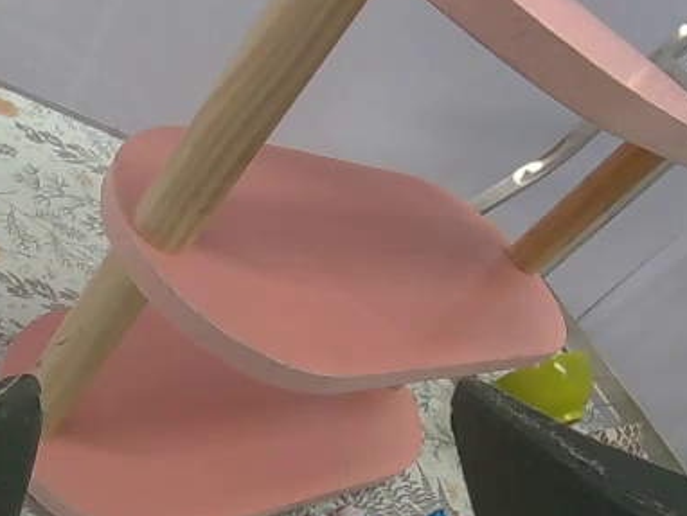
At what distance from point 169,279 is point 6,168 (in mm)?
366

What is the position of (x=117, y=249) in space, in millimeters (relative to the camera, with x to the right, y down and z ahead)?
(-102, -4, 310)

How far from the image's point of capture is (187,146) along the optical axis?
0.944ft

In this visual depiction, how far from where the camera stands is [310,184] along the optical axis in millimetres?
455

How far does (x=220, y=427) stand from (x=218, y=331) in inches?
8.38

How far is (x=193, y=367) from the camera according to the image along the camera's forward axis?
514mm

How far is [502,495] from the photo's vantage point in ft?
0.403

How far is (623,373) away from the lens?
1.031 meters

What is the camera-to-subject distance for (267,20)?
0.261 m

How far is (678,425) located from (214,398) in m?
0.699

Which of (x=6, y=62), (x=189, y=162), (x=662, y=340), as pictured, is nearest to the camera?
(x=189, y=162)

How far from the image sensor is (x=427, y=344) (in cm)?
40.2

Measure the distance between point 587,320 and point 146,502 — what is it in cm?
85.2

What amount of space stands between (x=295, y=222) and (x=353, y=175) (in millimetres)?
115

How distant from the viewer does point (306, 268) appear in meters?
0.377

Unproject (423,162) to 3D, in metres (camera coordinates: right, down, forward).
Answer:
(0.099, -0.120, 0.929)

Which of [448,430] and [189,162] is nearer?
[189,162]

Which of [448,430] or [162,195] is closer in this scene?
[162,195]

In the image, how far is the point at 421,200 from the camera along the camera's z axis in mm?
555

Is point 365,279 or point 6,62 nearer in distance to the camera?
point 365,279

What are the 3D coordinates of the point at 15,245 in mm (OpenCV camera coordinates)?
(-255, -11, 523)

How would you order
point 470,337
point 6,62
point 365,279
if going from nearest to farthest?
point 365,279 < point 470,337 < point 6,62

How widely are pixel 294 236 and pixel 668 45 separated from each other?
470 millimetres
